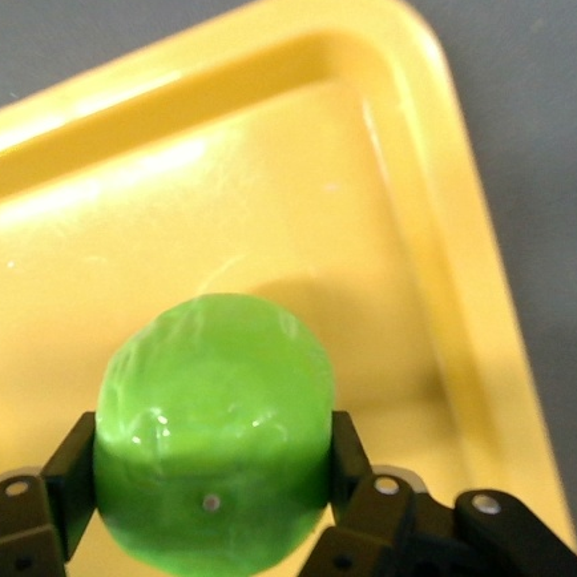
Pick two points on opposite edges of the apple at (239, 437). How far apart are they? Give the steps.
Real size ≈ 6.0 cm
Edge pixels: (96, 429), (329, 442)
Size in the image = sqrt((329 - 96)^2 + (442 - 429)^2) = 233 px
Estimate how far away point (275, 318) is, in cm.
14.2
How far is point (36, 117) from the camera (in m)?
0.177
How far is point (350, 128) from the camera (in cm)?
18.1
